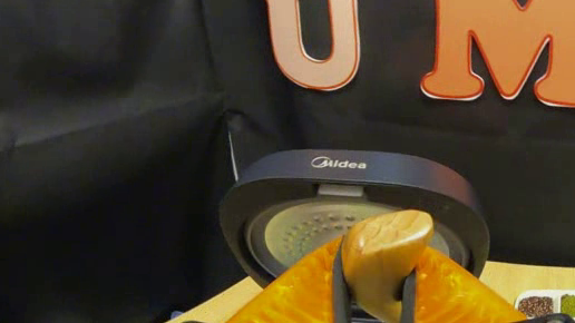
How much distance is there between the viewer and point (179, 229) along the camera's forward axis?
1.18 metres

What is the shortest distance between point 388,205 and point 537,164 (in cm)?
48.1

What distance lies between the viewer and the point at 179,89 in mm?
1109

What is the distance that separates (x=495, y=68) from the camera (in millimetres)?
510

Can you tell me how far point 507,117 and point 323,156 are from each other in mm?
467

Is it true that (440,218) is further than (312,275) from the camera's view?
Yes

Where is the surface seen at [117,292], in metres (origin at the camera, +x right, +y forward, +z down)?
(-0.551, 0.966, 0.495)

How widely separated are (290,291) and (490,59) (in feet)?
1.90

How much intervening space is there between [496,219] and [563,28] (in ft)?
1.42

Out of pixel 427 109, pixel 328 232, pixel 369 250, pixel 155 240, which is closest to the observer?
pixel 369 250

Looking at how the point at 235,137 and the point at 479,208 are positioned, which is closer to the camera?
the point at 479,208

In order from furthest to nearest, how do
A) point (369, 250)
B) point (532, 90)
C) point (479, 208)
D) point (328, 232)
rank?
point (532, 90)
point (328, 232)
point (479, 208)
point (369, 250)

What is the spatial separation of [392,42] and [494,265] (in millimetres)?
561

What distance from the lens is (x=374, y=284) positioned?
0.373ft

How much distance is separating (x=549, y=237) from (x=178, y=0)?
4.163 feet

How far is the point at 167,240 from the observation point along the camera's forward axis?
114.1cm

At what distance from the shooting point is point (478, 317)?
0.266 feet

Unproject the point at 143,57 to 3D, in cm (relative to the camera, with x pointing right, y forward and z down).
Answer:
(-46.2, 100.3, -33.0)

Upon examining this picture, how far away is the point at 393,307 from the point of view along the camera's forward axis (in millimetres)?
116

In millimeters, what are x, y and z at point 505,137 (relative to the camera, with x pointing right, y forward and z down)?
(381, 547, -32)

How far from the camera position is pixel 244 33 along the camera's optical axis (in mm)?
949

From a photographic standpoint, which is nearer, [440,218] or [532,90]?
[440,218]

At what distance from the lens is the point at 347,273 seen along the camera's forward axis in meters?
0.12
